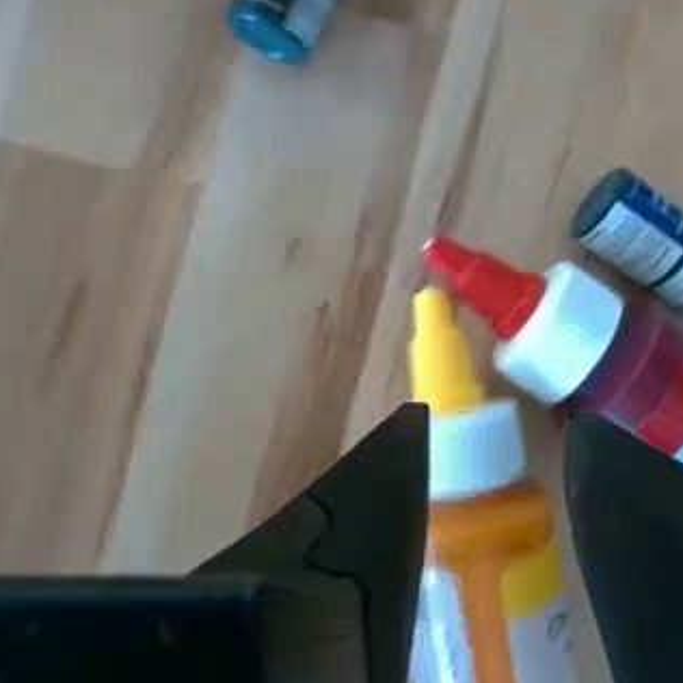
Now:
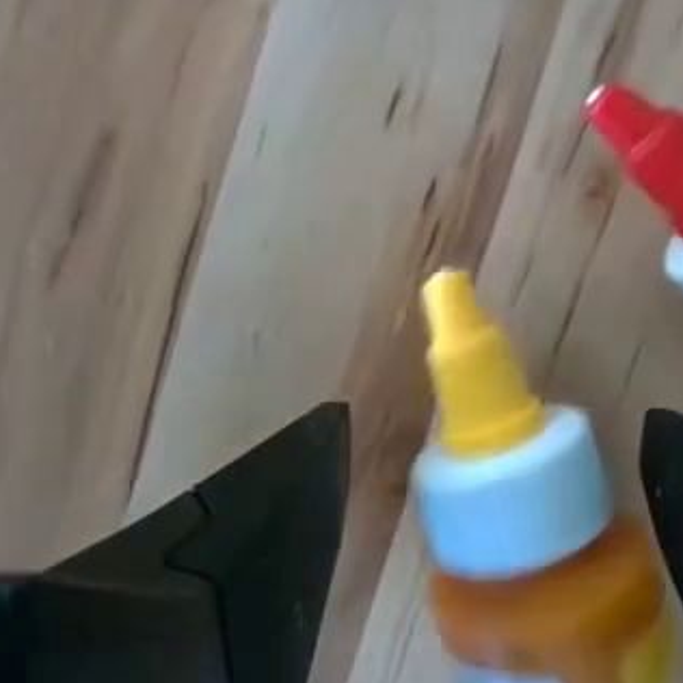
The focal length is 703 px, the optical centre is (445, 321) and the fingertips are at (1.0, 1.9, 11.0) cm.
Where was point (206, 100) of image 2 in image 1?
[154, 257]
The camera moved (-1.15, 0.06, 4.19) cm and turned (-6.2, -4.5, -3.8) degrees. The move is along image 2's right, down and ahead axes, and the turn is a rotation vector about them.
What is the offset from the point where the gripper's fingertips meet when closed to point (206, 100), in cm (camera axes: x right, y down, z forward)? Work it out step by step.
Same point in image 1: (154, 257)
Lens distortion: small
Corrected for the turn = (154, 257) rotated by (6.2, 4.5, 3.8) degrees = (220, 165)
Shift in y = 165 − 100 = 65 px
Pixels from centre = 165 − 321 = -156 px
Depth = (focal length × move down − pixels from centre × move ahead) ÷ shift = (703 × 0.06 − (-156) × 4.19) ÷ 65 = (42.18 − (-653.64)) ÷ 65 = 695.82 ÷ 65 = 10.7 cm
Right of the camera = (x − centre x) × depth ÷ focal length = (206 − 445) × 10.7 ÷ 703 = -3.6 cm
Down from the camera = (y − centre y) × depth ÷ focal length = (100 − 321) × 10.7 ÷ 703 = -3.4 cm
From the fingertips = (right, down, depth) − fingertips = (-3.6, -3.4, 10.7) − (1.0, 1.9, 11.0) = (-4.6, -5.3, -0.3) cm
Is that point where the fingertips would close? no
